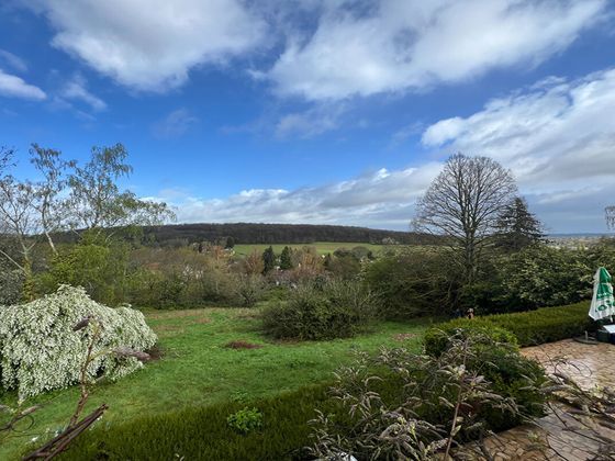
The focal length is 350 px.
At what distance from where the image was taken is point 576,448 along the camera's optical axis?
3.74m

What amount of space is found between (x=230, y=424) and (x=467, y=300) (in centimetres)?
1229

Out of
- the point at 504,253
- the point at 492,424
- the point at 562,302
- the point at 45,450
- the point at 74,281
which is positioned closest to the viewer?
the point at 45,450

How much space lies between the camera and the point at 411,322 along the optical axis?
1449 centimetres

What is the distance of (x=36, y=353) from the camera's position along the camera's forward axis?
689cm

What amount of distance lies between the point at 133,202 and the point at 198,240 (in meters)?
27.6

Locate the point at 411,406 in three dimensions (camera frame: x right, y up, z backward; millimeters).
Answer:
(651, -1117, -2257)

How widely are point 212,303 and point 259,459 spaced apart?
70.6ft

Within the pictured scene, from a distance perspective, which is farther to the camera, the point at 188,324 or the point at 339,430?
the point at 188,324

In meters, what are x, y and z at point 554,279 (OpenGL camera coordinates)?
(7.63, -1.53, -11.33)

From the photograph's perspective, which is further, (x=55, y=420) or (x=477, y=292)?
(x=477, y=292)

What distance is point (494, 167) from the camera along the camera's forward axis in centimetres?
1394

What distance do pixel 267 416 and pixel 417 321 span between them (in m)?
12.2

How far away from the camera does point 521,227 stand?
18597 millimetres

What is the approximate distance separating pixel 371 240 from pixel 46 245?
36206mm

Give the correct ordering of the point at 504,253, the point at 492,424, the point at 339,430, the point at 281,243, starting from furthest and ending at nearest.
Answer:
1. the point at 281,243
2. the point at 504,253
3. the point at 492,424
4. the point at 339,430

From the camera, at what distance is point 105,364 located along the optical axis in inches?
294

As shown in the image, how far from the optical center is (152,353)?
962cm

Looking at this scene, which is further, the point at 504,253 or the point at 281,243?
the point at 281,243

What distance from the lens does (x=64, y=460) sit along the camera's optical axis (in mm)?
2762

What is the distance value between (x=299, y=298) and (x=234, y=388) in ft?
18.8

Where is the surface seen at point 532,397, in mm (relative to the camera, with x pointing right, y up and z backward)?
(2560, -1921, -4161)

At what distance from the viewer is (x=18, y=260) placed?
694 inches
